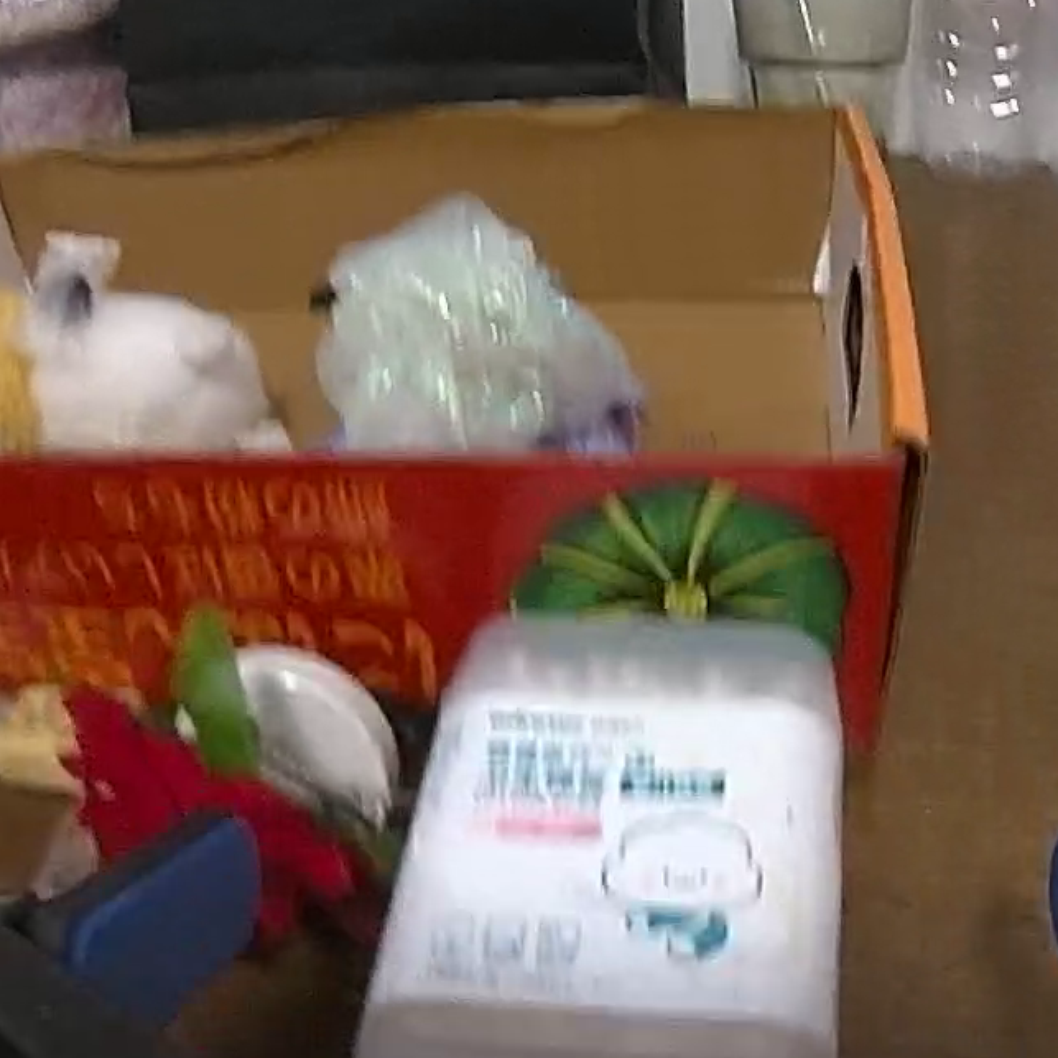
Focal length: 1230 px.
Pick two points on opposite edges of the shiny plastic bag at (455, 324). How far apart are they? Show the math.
Actual size ≈ 6.1 cm
Endpoints: (323, 324), (601, 324)
Size in pixels = 601 - 323 = 278 px
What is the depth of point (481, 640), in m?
0.203
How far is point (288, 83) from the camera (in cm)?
51.1
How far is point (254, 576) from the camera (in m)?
0.217
